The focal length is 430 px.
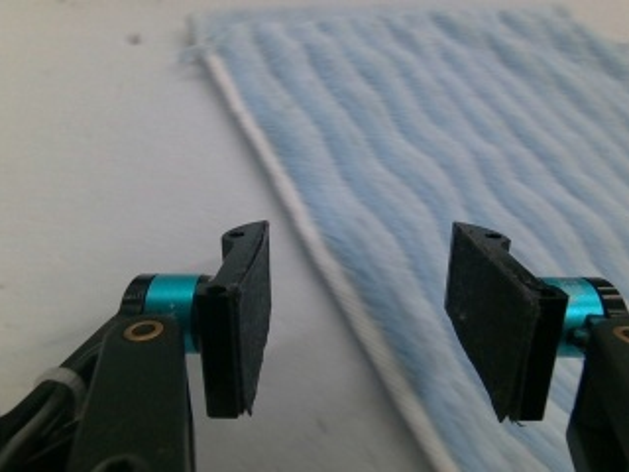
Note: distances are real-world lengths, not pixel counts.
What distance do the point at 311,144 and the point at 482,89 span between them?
10.7 cm

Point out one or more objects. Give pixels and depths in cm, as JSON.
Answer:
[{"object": "white hem", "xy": [335, 274], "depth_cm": 13.0}]

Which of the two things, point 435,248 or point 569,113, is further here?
point 569,113

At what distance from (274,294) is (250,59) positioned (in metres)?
0.110

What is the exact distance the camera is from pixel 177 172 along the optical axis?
0.138m

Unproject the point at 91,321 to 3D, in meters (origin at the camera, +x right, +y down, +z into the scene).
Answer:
(-0.055, 0.021, 0.106)

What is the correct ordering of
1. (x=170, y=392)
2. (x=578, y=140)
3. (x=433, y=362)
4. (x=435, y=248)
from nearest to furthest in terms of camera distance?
(x=170, y=392) < (x=433, y=362) < (x=435, y=248) < (x=578, y=140)

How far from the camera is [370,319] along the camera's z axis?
4.87 inches

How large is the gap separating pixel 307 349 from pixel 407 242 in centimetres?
5.2

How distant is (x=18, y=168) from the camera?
125 mm

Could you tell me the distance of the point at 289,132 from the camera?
0.161m

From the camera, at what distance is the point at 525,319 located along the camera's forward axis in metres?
0.070

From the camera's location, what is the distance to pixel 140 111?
0.490 ft

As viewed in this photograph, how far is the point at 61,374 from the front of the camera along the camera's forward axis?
0.063 m

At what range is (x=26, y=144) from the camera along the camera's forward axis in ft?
0.428

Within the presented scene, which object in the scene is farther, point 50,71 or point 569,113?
point 569,113

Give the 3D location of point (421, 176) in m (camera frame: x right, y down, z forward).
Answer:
(0.041, -0.023, 0.164)

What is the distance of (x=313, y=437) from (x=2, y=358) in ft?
0.242
